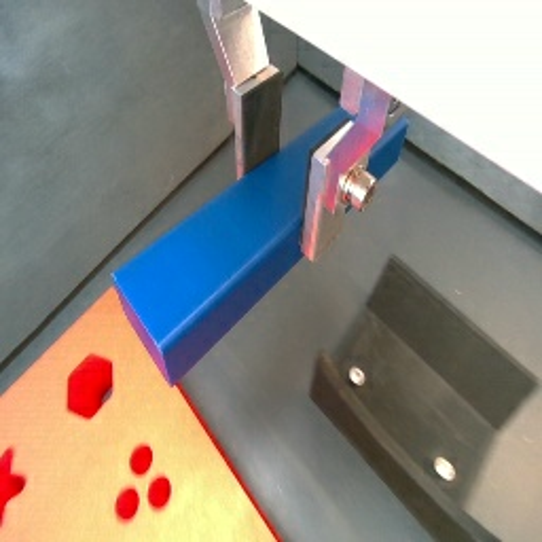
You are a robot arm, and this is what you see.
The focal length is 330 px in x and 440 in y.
**Question:** camera distance: the surface at 396,365 less than the board at 94,435?
(A) Yes
(B) No
**Answer:** (B) No

**Question:** Tell me how far it is between the board at 94,435 and the surface at 263,488.
(A) 24.3 cm
(B) 12.3 cm
**Answer:** (B) 12.3 cm

**Question:** Can you tell if the surface at 161,354 is closer to the camera than the surface at 382,377?
(A) No
(B) Yes
**Answer:** (B) Yes

**Question:** What's nearer the camera in this picture, the surface at 308,109 or the surface at 316,477?
(A) the surface at 308,109
(B) the surface at 316,477
**Answer:** (B) the surface at 316,477

**Question:** What's the camera's distance to the surface at 263,488?
(A) 24.7 cm
(B) 47.2 cm
**Answer:** (A) 24.7 cm

**Question:** I need to know: is the surface at 70,341 over 50 cm from the camera?
(A) No
(B) Yes
**Answer:** (A) No

